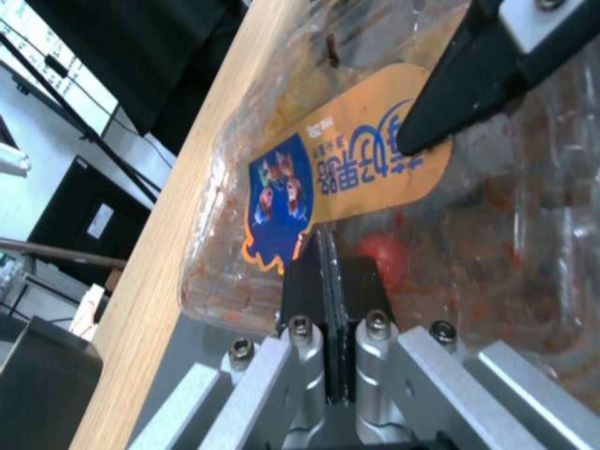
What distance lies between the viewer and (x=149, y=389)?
0.751 feet

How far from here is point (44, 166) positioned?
1842mm

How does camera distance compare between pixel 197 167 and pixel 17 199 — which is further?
pixel 17 199

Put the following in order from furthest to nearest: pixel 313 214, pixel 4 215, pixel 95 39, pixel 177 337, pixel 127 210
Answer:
1. pixel 127 210
2. pixel 4 215
3. pixel 95 39
4. pixel 177 337
5. pixel 313 214

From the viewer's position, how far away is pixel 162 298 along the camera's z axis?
0.274 metres

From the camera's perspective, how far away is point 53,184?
6.161 feet

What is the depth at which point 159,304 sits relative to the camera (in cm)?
27.5

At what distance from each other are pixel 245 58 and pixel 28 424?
35.6cm

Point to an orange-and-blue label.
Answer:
(350, 169)

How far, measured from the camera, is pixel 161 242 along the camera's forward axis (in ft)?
1.089

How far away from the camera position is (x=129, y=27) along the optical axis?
78.4 centimetres

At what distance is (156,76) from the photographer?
2.771 ft

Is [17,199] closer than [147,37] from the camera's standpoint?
No

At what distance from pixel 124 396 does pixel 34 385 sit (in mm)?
100

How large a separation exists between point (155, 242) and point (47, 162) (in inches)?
81.51

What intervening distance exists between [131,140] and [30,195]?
24.32 inches

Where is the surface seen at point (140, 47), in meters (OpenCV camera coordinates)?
(-0.431, -0.366, 0.809)

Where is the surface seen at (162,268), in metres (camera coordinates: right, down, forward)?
(-0.138, 0.030, 0.303)
